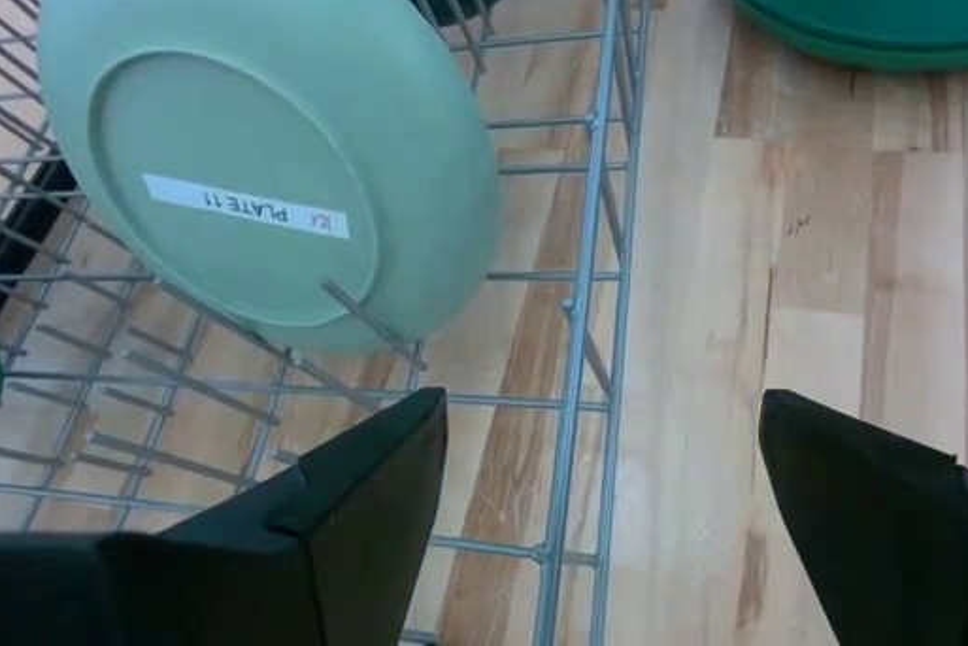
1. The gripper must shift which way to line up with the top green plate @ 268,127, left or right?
left
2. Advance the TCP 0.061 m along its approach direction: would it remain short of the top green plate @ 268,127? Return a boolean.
True
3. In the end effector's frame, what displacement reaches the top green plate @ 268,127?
Left 0.105 m / up 0.043 m / forward 0.120 m
